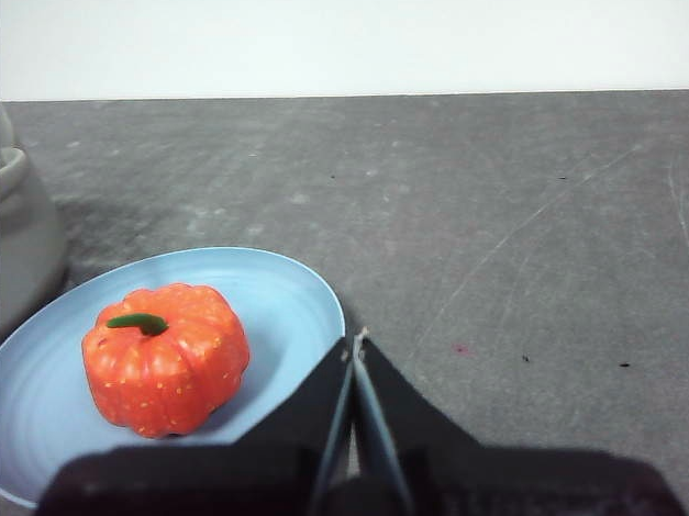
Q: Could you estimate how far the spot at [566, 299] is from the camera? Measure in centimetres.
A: I'd estimate 32.4 cm.
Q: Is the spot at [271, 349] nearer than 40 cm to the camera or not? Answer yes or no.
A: Yes
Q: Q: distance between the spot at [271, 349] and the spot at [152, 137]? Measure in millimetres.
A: It's about 455 mm.
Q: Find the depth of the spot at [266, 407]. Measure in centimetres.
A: The depth is 26.9 cm.
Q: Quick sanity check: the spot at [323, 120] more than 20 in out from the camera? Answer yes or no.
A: Yes
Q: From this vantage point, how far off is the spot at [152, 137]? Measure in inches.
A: I'd say 25.6 in.
